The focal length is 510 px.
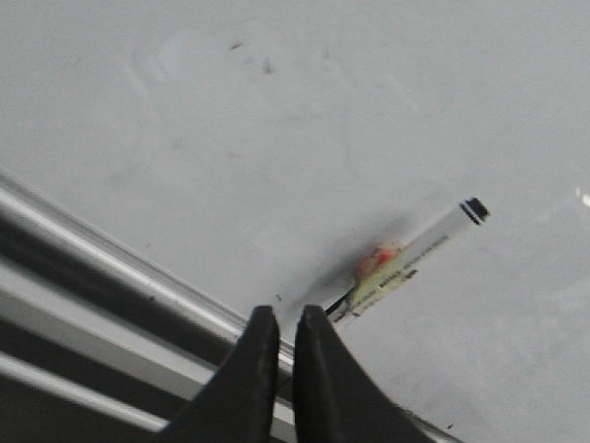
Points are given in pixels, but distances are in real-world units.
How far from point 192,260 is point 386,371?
172 millimetres

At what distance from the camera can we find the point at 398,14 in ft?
0.709

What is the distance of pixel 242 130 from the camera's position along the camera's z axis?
23.8 cm

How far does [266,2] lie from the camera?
206mm

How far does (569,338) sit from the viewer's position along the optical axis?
376mm

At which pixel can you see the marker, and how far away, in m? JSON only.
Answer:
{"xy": [413, 260], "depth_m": 0.286}

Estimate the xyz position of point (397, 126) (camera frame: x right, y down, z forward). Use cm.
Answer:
(5.0, -4.6, 24.8)

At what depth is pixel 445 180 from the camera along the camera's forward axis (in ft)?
0.888

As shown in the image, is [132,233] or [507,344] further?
[507,344]

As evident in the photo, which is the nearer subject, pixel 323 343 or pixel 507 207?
pixel 323 343

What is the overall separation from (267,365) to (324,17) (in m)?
0.169

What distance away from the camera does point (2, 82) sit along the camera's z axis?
211 mm

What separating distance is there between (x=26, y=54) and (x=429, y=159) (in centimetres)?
19.1

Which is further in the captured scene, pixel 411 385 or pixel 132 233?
pixel 411 385

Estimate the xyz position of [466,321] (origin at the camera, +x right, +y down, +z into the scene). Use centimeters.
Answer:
(11.5, 6.7, 34.6)

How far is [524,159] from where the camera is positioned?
270mm

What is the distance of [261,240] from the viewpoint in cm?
27.8

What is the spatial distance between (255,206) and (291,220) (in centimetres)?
2.2
